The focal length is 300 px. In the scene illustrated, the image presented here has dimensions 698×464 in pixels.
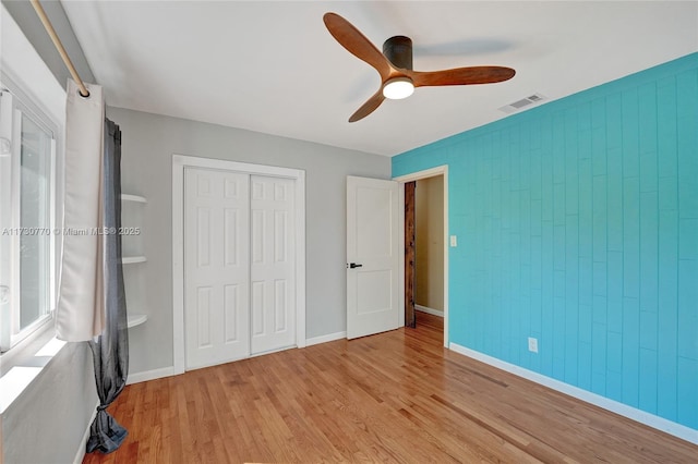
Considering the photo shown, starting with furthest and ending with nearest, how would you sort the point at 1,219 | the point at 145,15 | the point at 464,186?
the point at 464,186
the point at 145,15
the point at 1,219

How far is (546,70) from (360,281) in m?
2.77

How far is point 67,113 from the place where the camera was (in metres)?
1.43

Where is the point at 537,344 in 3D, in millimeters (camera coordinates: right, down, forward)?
(1679, 1007, 2674)

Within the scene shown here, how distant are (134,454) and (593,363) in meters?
3.24

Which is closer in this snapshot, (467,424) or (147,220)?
(467,424)

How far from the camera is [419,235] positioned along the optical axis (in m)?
5.30

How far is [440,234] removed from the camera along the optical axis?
4.96 m

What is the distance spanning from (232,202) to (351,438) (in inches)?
93.9

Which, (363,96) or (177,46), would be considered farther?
(363,96)

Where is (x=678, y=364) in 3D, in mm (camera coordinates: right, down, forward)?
(2144, 861, 1947)

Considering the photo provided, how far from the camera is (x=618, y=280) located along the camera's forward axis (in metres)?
2.21

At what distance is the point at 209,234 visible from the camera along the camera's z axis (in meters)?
3.01

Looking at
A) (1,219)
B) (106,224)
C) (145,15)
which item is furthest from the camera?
(106,224)

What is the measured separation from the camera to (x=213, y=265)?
3.03 meters

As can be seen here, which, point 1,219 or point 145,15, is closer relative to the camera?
point 1,219

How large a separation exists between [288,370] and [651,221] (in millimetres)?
3133

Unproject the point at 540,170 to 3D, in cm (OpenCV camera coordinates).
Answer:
(171, -55, 267)

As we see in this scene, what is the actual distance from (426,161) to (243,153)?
2166 mm

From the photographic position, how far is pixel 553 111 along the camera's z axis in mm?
2561

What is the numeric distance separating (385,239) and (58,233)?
3.18 metres

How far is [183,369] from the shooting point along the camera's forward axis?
283 cm

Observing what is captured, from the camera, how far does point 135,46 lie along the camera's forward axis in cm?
178
